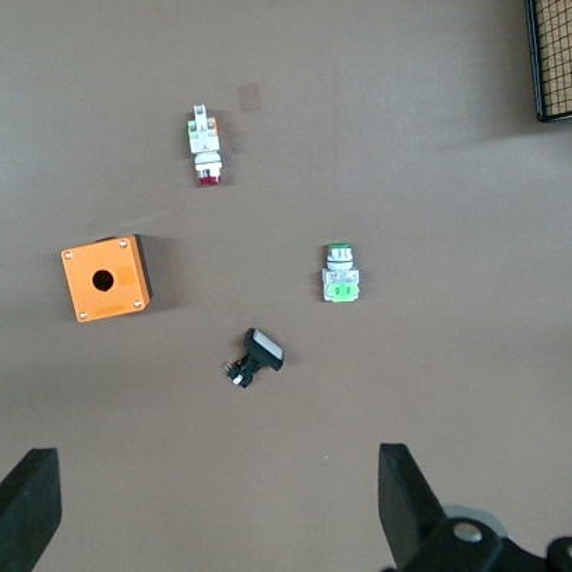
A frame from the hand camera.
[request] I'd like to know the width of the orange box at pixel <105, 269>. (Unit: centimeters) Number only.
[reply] 8.0
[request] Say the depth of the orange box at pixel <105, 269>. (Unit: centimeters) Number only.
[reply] 55.4
